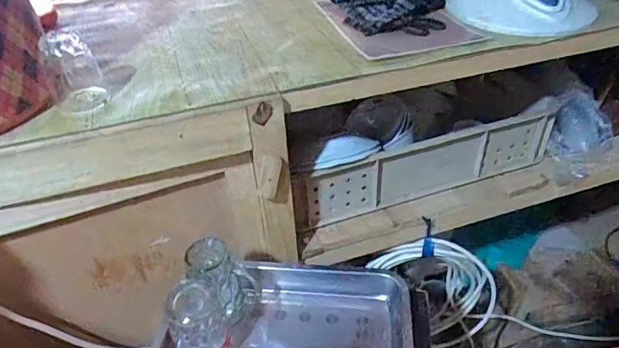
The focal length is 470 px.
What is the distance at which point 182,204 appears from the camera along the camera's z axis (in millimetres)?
756

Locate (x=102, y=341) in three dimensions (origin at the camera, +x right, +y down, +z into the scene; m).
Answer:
(-0.356, 0.287, 0.826)

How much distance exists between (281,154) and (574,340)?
1133 mm

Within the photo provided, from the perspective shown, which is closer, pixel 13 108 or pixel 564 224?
pixel 13 108

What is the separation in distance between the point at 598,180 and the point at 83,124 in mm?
1057

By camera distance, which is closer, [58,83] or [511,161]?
[58,83]

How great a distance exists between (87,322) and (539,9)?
945mm

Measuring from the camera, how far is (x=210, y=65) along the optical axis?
2.431ft

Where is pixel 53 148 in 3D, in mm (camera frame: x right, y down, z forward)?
(-327, -33, 604)

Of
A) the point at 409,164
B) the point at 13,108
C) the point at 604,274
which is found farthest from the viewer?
the point at 604,274

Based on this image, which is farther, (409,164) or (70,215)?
(409,164)

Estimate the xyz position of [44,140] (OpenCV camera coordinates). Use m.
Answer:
(-0.335, -0.042, 0.598)

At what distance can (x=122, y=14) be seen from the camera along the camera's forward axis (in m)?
0.95

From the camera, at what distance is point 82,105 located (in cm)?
67.2

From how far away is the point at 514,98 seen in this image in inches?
43.70

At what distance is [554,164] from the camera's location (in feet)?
3.37

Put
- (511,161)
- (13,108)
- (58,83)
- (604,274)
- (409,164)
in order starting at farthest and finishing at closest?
(604,274)
(511,161)
(409,164)
(58,83)
(13,108)

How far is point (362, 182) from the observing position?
885 millimetres

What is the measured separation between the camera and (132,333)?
33.35 inches

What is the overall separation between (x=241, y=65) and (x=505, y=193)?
0.62 meters

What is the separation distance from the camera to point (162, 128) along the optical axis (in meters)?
0.64

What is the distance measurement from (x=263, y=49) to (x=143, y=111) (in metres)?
0.23

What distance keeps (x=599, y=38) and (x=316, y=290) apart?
66.7 centimetres
